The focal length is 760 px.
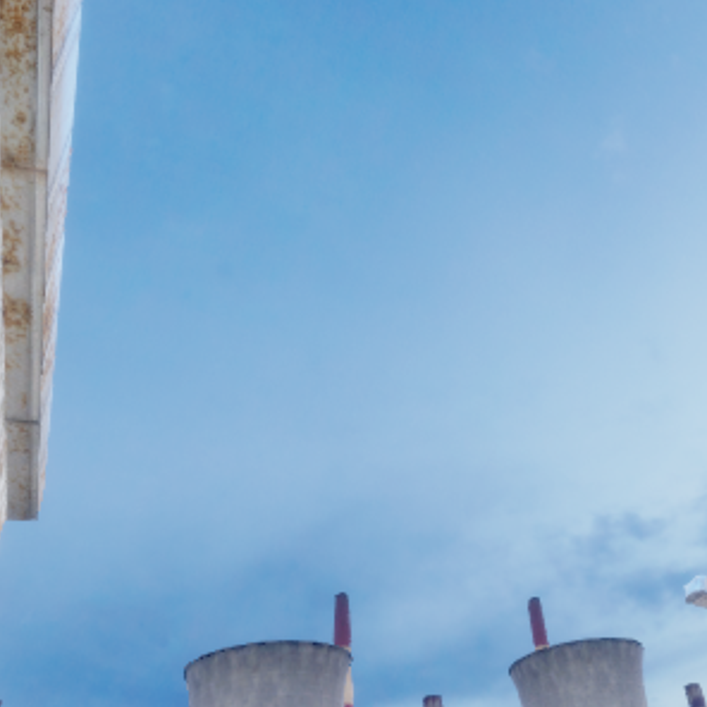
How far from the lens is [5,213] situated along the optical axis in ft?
20.4

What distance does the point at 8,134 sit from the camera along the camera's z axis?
5619mm

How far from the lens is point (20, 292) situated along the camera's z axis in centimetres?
691

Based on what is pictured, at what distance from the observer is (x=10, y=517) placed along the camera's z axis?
33.1ft

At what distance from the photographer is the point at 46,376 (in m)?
8.24

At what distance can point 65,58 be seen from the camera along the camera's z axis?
18.4 ft

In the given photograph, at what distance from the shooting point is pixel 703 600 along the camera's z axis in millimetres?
11354

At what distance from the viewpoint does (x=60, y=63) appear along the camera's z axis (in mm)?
5474

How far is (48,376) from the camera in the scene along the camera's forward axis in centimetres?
845
